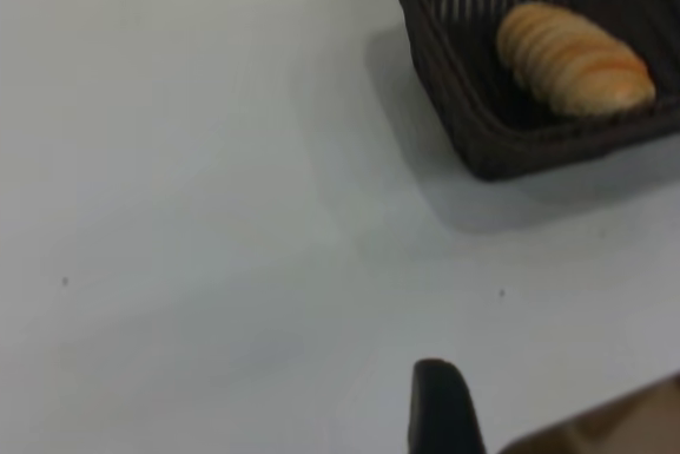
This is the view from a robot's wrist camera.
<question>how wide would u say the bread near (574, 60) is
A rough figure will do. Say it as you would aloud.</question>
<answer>six centimetres</answer>
